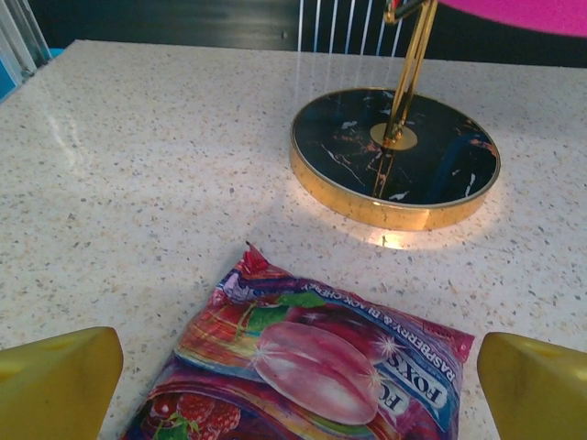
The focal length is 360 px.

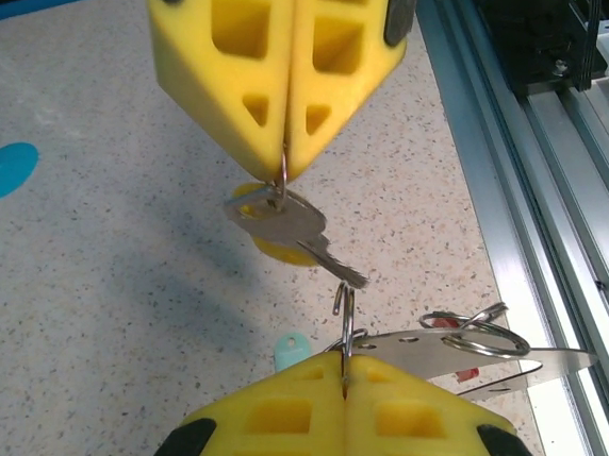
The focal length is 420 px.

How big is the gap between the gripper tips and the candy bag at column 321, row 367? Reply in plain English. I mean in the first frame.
That's about 5.1 cm.
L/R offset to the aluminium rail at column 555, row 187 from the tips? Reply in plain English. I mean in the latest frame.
Estimate: 14.0 cm right.
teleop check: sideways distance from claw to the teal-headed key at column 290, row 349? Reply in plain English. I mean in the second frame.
3.4 cm left, more or less.
